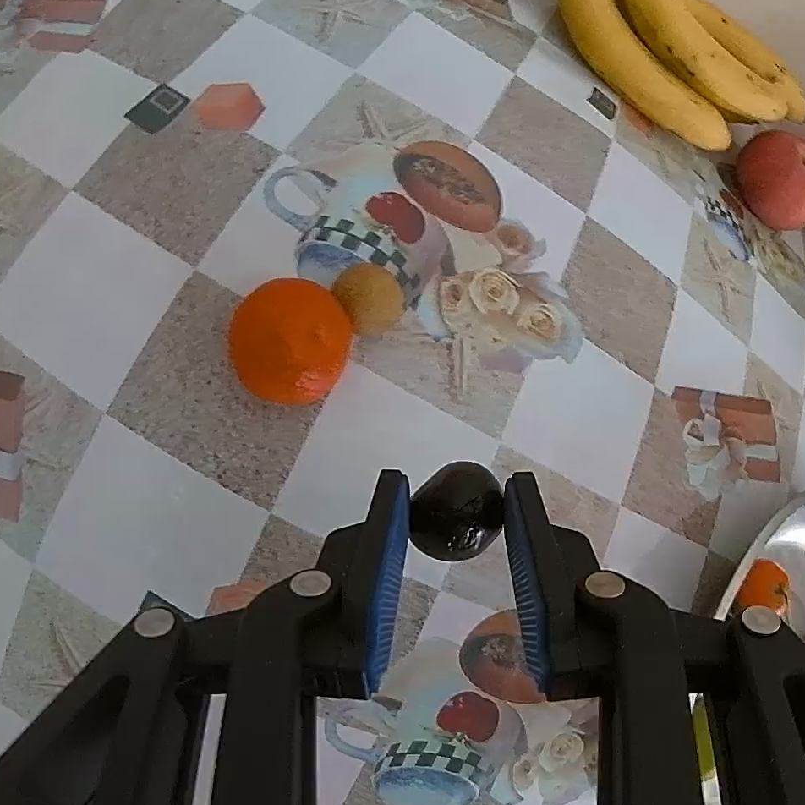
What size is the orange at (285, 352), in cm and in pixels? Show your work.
Actual size ≈ 3.8 cm
Edges: (276, 402), (301, 279)
Apparent size = √((301 − 276)² + (402 − 279)²) = 126 px
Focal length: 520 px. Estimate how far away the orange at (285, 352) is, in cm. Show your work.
Distance from the camera = focal length × actual size / apparent size = 520 × 3.8 / 126 = 15.7 cm
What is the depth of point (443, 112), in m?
0.23
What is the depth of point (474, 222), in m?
0.22
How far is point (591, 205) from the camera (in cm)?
25.1
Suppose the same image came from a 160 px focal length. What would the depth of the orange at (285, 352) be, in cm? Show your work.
Distance from the camera = focal length × actual size / apparent size = 160 × 3.8 / 126 = 4.8 cm
